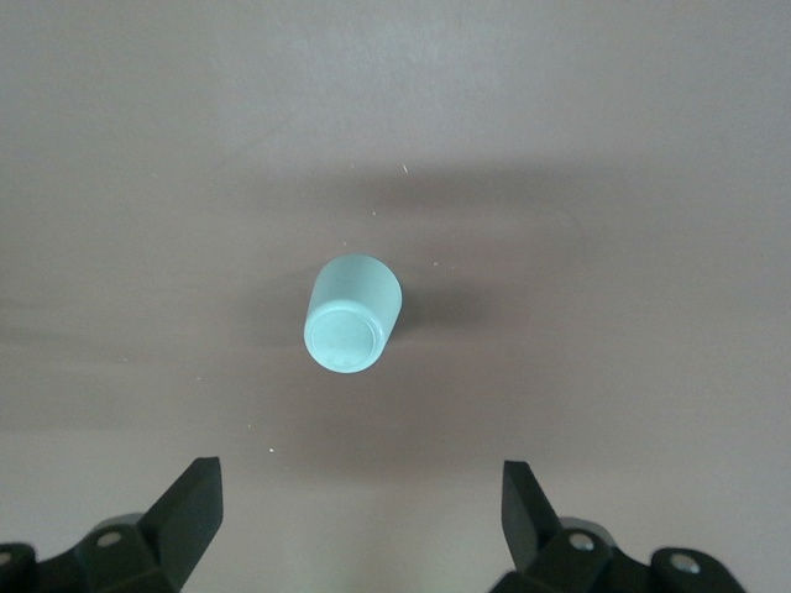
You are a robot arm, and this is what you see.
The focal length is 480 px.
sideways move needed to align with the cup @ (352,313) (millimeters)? left 18 millimeters
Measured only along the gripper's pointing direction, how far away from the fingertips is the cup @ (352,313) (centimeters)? 16.3 centimeters
